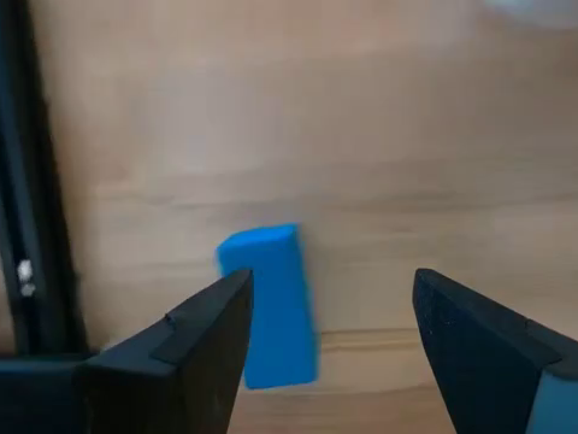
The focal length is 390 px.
Q1. Is the blue block at (269, 306) at less than 0.4 meters from the camera?
A1. yes

Q2. Could you check which is nearer to the camera, the spot at pixel (9, 279) or the spot at pixel (199, 355)?
A2. the spot at pixel (199, 355)

Q3. Distance of the spot at pixel (366, 41) from the lens?
A3. 0.161 meters

